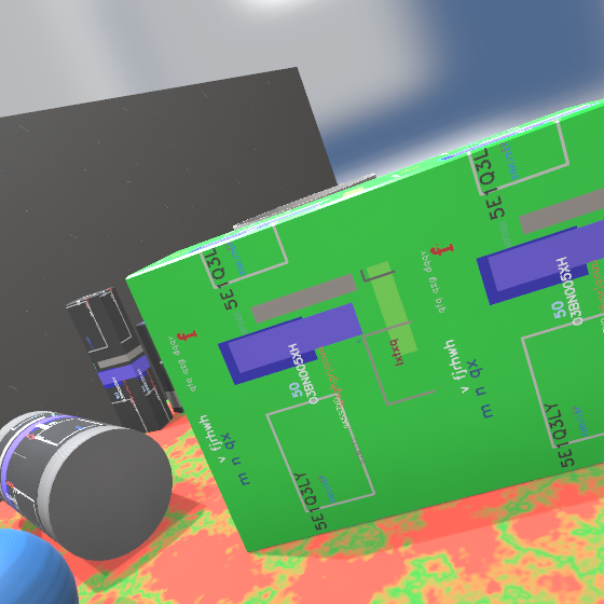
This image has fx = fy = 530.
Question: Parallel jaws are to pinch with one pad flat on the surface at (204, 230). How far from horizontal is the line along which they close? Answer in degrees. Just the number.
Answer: 0

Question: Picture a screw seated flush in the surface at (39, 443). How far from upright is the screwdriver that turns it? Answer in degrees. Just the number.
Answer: 20

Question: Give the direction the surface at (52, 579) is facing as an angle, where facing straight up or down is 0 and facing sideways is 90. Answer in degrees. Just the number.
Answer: 77

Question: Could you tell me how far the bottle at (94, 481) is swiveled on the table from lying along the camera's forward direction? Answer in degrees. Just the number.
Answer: 41

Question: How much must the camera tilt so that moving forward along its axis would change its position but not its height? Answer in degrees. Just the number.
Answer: 12

